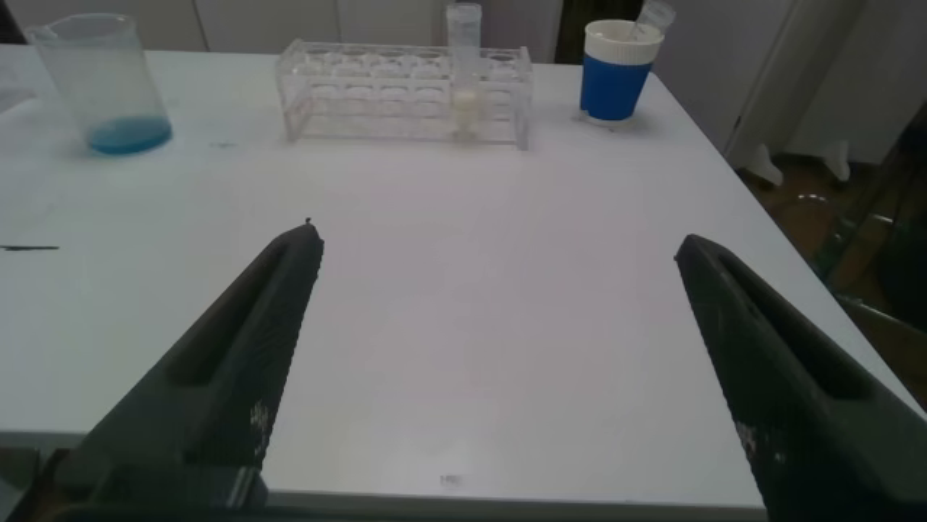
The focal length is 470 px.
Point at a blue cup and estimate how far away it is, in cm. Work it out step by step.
Position in the image: (619, 57)
Opposite edges: (584, 70), (647, 75)
Apparent span = sqrt((647 - 584)^2 + (75 - 70)^2) = 63 px
Real span: about 6.3 cm
Depth = focal length * real span / apparent span = 470 * 6.3 / 63 = 47.0 cm
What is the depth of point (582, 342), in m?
0.285
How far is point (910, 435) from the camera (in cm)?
6.8
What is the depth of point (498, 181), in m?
0.418
